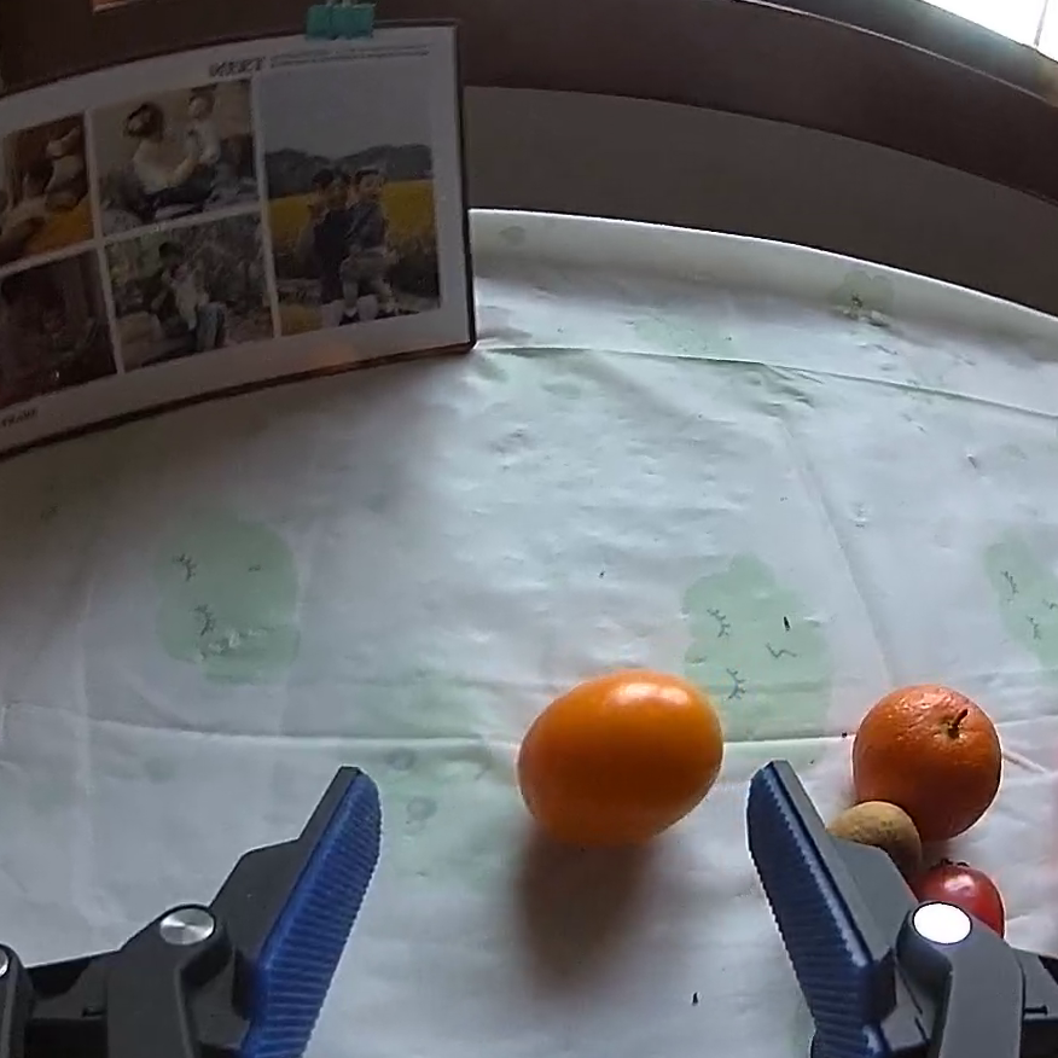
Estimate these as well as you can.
gripper aperture needed for the orange at pixel [621, 757]?
=> That'd be about 4.4 centimeters.
Compare the orange at pixel [621, 757] with the clipped photo board: which one is closer to the camera?
=> The orange is closest.
